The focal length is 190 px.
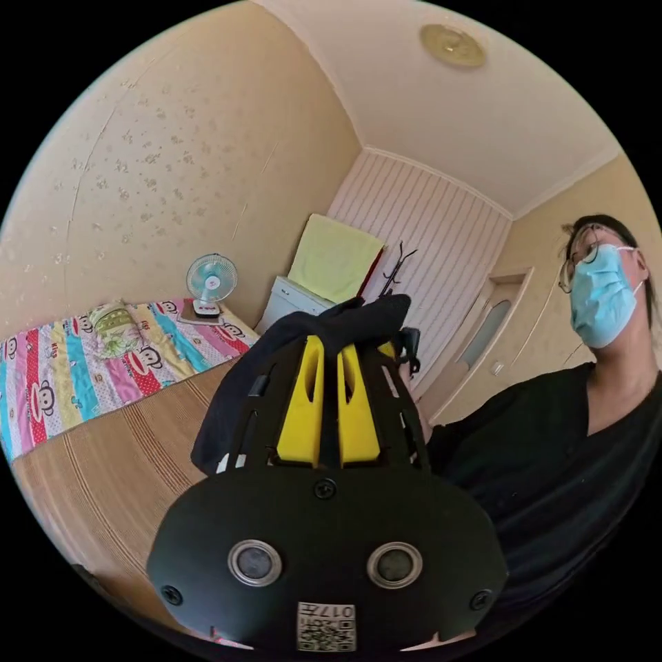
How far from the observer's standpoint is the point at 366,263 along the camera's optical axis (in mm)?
2496

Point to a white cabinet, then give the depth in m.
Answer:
[289, 300], 2.688 m

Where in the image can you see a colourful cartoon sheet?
(69,372)

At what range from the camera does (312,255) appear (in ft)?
8.65

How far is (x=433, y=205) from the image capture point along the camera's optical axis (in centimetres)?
222.0

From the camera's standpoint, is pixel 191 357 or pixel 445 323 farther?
pixel 445 323

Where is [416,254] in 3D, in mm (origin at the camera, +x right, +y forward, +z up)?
(1130, 2466, 1175)

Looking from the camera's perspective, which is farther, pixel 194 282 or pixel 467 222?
pixel 467 222

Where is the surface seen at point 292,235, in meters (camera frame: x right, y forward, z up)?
(-0.581, 2.380, 1.384)

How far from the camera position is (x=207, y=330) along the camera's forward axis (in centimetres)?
131.4

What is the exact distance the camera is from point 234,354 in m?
1.26

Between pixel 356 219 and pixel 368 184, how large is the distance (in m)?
0.64

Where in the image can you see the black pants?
[224, 414]

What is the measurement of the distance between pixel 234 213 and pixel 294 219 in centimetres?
93.1

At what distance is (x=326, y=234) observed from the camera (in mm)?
2528

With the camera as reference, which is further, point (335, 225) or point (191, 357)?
point (335, 225)

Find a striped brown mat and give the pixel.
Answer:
(103,469)

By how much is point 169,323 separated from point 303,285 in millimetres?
1917

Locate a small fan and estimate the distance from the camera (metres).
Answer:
(210, 279), 1.315 metres

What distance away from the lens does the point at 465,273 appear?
7.481ft

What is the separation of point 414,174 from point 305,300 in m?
2.57

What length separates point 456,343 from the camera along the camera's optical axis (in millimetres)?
2473
